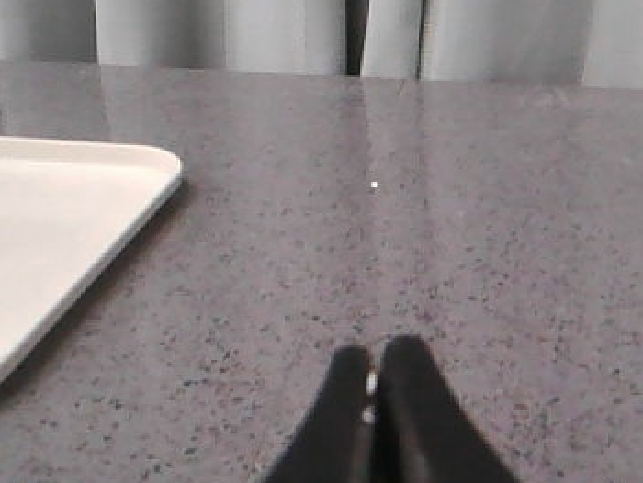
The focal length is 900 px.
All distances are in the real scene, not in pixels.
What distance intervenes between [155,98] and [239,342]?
304mm

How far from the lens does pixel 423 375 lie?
0.336 feet

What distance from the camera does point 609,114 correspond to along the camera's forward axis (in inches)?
21.72

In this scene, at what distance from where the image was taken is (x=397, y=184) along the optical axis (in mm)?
454

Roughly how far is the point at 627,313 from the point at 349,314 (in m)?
0.104

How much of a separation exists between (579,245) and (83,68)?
0.408m

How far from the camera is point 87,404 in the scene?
293 millimetres

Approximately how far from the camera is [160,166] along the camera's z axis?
45.3 centimetres

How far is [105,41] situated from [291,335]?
41.4cm

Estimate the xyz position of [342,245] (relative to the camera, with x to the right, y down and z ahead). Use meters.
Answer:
(0.009, 0.002, 0.392)

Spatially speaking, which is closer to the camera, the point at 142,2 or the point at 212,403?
the point at 212,403

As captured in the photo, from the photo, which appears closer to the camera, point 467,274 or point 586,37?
point 467,274

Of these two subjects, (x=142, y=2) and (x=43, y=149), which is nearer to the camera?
(x=43, y=149)

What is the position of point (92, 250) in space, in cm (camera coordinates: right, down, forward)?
(-9.5, 0.3, 38.4)

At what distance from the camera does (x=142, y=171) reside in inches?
17.98

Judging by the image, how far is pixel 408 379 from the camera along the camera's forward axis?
0.101 metres

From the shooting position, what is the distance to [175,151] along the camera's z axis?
1.639ft

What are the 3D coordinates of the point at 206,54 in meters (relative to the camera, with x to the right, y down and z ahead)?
(-0.088, -0.143, 0.688)

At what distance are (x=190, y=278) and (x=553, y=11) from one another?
380mm

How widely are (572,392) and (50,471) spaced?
0.521 feet

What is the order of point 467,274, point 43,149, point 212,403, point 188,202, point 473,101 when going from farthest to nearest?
point 473,101 → point 43,149 → point 188,202 → point 467,274 → point 212,403

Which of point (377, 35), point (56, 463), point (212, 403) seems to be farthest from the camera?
point (377, 35)

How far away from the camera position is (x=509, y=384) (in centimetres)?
29.7
